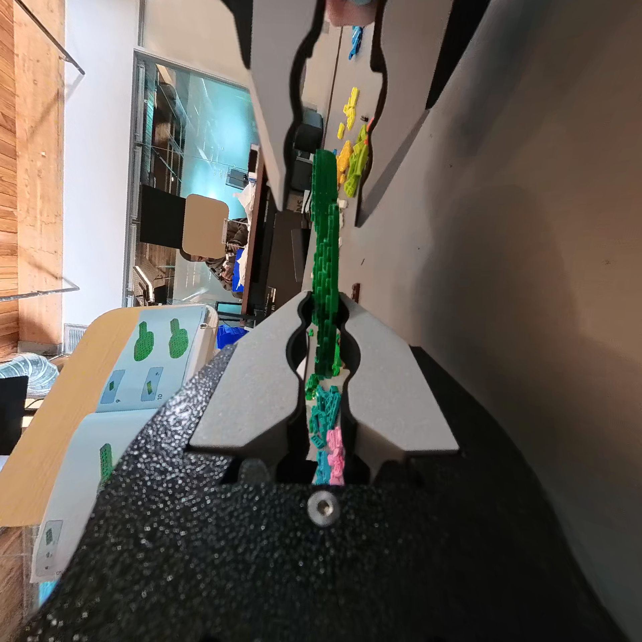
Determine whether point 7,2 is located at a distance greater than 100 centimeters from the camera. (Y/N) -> Y.
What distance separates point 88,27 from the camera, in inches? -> 115.8 inches.
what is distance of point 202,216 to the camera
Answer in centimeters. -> 157.7 centimeters.
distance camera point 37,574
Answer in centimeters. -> 30.0 centimeters.
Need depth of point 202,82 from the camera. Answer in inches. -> 133.1 inches.
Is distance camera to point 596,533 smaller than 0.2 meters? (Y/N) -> Y.
